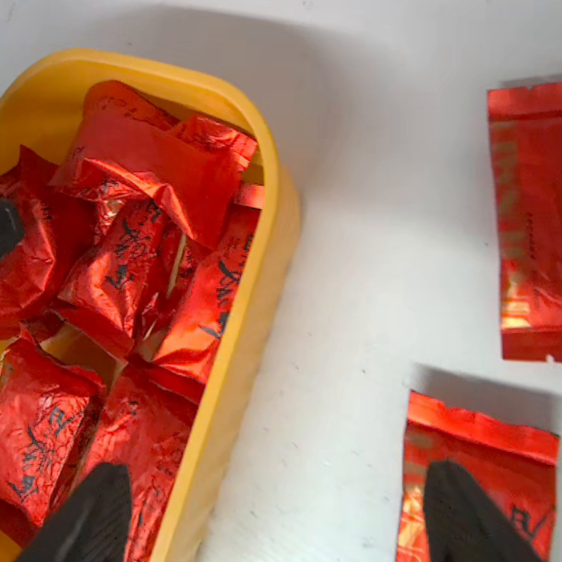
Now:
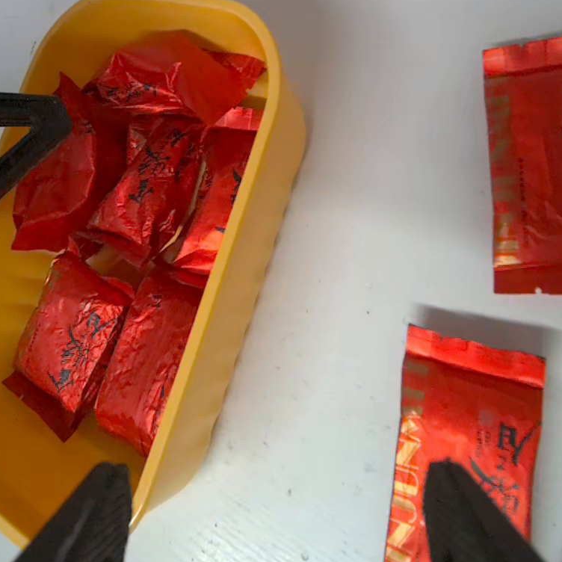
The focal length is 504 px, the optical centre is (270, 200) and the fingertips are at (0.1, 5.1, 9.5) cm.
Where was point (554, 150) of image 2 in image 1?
out of view
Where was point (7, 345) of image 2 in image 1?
out of view
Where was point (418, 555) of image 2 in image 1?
out of view
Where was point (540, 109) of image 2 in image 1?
[550, 159]
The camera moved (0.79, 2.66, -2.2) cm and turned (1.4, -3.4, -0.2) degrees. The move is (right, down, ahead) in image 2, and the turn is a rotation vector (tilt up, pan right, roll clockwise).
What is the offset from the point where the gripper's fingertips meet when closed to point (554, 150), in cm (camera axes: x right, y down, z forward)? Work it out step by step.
In image 1: out of view, so can't triangulate
Depth by eye ≈ 21.2 cm
Right of the camera ≈ 12.0 cm
Down from the camera ≈ -1.9 cm
From the fingertips = (right, down, depth) - fingertips = (12.0, -1.9, 21.2) - (0.1, 5.1, 9.5) = (11.9, -7.0, 11.7) cm
Between the fingers? no
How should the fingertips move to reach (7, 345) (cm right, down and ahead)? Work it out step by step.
In image 1: out of view, so can't triangulate
Depth by eye ≈ 28.2 cm
Right of the camera ≈ -14.8 cm
Down from the camera ≈ 7.6 cm
From the fingertips = (right, down, depth) - fingertips = (-14.8, 7.6, 28.2) - (0.1, 5.1, 9.5) = (-14.9, 2.5, 18.7) cm
Between the fingers? no
